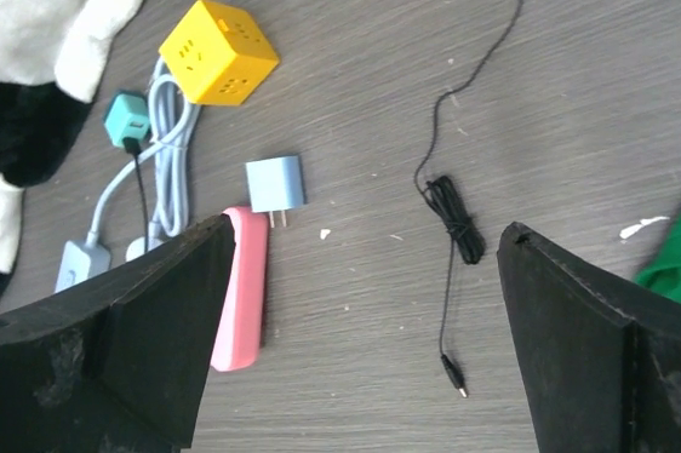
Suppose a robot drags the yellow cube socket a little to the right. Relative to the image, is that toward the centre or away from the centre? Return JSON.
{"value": "toward the centre"}
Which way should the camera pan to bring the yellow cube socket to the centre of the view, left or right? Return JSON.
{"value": "left"}
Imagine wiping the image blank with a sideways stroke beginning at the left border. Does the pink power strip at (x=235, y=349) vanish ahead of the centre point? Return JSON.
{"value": "yes"}
